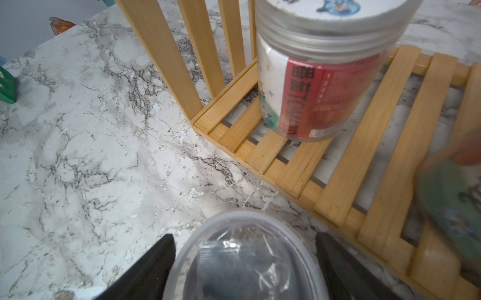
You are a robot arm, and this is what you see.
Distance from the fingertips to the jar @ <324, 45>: 10.4 centimetres.
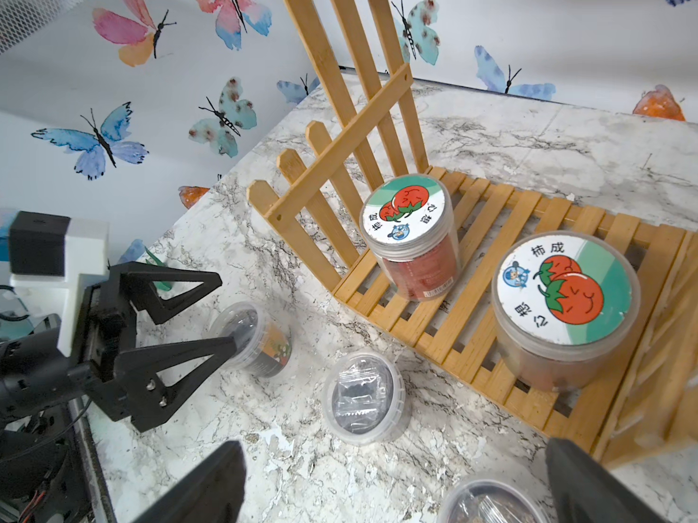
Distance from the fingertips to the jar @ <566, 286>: 16.1 centimetres.
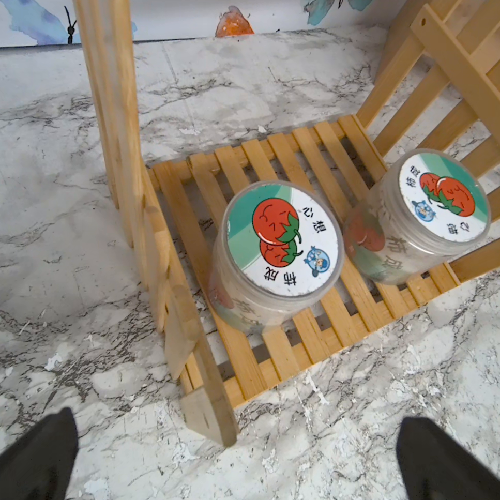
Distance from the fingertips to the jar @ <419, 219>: 21.2 centimetres.
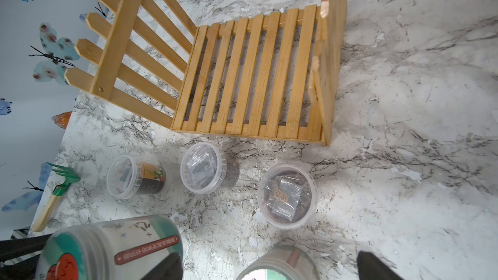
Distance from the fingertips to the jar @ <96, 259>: 12.8 centimetres.
